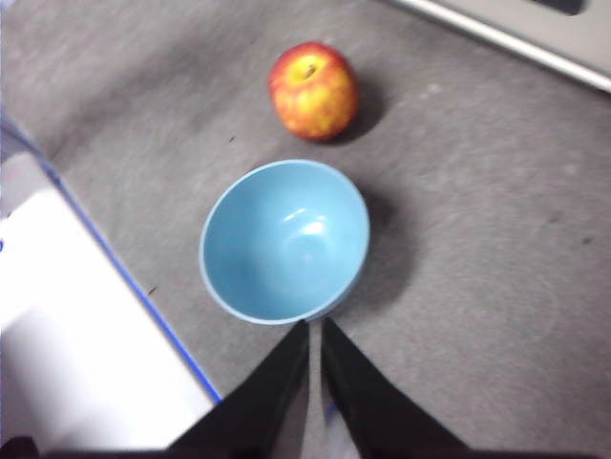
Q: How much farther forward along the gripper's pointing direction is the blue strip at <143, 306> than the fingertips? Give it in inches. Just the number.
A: 8.4
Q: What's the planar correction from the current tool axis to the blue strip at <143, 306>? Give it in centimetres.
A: left 14.3, down 12.1
